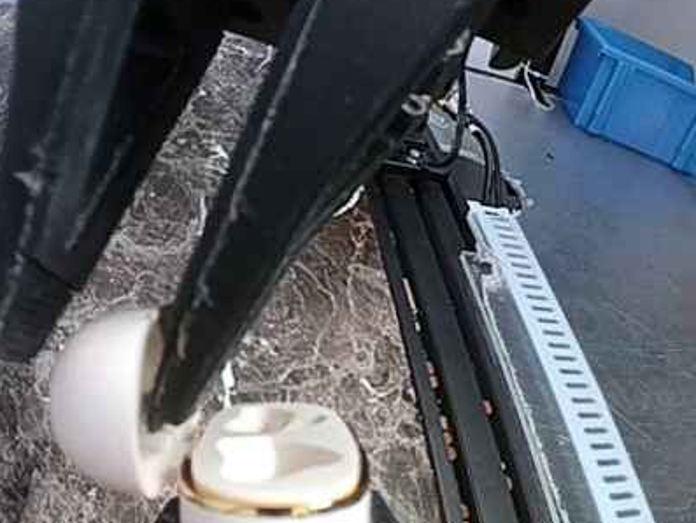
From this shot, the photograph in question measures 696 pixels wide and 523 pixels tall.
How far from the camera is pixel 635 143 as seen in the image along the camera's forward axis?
0.705 meters

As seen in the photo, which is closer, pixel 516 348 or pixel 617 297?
pixel 516 348

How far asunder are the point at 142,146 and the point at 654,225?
57.7 centimetres

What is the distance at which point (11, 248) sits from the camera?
0.065 metres

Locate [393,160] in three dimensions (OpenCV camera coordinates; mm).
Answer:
(37, -80, 475)

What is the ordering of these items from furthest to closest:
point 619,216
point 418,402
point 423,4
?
point 619,216 → point 418,402 → point 423,4

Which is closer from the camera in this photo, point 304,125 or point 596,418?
point 304,125

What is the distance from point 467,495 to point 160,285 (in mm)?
191

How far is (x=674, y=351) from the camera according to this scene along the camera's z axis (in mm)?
401

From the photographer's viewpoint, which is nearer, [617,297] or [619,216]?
[617,297]

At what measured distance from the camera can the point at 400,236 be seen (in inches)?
16.37

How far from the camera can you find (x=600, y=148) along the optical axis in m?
0.683

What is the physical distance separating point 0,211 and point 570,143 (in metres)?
0.676

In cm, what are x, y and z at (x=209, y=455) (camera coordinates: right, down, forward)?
(-1.6, 2.3, 6.8)

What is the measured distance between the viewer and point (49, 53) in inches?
2.41

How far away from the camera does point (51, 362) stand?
0.250 metres

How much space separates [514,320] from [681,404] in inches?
5.30

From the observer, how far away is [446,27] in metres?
0.062

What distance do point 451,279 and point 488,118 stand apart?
0.981ft

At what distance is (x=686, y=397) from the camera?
367 mm

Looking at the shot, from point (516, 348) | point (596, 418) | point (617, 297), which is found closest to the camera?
point (596, 418)

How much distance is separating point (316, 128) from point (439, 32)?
0.017m

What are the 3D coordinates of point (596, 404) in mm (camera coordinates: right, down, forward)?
(151, 87, 338)
